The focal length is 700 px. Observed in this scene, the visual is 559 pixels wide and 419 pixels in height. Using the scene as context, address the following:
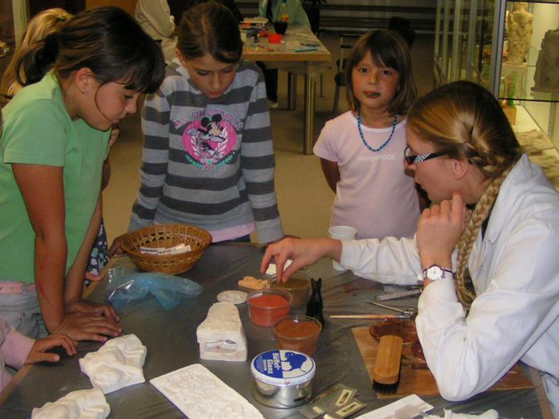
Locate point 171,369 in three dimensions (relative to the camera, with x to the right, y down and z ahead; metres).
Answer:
(-0.24, 0.35, 1.53)

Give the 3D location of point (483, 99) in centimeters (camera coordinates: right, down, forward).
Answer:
(49, -26, 166)

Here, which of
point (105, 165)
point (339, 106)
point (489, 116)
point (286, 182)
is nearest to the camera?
point (489, 116)

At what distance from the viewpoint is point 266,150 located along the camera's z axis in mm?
2554

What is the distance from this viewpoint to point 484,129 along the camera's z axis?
5.37 feet

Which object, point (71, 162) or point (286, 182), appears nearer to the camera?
point (71, 162)

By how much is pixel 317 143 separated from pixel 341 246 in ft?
3.11

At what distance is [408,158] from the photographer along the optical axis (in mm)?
1800

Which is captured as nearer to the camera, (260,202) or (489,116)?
(489,116)

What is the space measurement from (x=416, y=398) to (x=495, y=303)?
257mm

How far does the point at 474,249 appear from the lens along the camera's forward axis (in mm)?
1864

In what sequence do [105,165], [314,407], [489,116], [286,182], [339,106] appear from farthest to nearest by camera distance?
1. [339,106]
2. [286,182]
3. [105,165]
4. [489,116]
5. [314,407]

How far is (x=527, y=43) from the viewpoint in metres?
3.82

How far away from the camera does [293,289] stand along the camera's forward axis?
1.81 meters

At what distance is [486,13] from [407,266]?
2.61 m

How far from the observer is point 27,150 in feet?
5.61

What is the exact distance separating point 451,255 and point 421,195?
1090mm

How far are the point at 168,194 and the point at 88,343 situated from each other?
1.00 meters

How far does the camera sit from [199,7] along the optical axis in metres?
2.36

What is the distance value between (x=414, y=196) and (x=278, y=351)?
146 cm

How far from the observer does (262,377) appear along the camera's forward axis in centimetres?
138

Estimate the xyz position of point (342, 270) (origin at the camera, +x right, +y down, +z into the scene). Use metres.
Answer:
(0.19, 0.18, 2.06)
